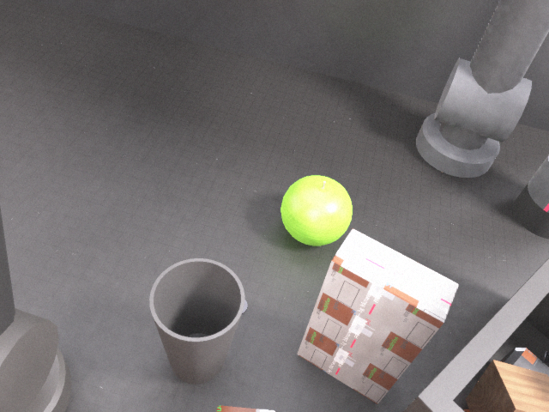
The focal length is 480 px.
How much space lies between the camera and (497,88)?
1.949 feet

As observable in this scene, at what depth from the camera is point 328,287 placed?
37.8cm

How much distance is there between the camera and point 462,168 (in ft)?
2.164

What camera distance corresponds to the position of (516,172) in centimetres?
70.0

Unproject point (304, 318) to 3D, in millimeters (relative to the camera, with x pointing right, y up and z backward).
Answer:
(31, -117, -504)

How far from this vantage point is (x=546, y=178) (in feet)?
1.909

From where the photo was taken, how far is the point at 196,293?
0.431 m

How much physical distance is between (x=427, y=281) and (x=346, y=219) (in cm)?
18.5

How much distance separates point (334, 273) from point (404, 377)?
183 mm

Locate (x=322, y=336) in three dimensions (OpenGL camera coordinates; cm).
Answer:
(4.3, -11.5, -42.8)

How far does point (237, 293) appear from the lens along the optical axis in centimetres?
39.6

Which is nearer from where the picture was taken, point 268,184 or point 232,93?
point 268,184

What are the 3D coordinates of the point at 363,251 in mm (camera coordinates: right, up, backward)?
(67, -34, -362)

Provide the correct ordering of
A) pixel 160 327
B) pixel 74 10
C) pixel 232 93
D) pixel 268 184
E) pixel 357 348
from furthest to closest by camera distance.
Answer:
pixel 74 10 → pixel 232 93 → pixel 268 184 → pixel 357 348 → pixel 160 327

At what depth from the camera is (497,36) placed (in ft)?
1.854

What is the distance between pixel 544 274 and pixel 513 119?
0.362 m

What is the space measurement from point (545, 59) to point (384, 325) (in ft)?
1.772

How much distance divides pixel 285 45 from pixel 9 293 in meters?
0.595

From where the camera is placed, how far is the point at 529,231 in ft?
2.052

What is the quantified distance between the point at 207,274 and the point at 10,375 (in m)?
0.158

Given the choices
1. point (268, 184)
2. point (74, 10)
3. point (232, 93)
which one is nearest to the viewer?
point (268, 184)

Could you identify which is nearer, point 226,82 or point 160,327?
point 160,327

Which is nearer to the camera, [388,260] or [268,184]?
[388,260]
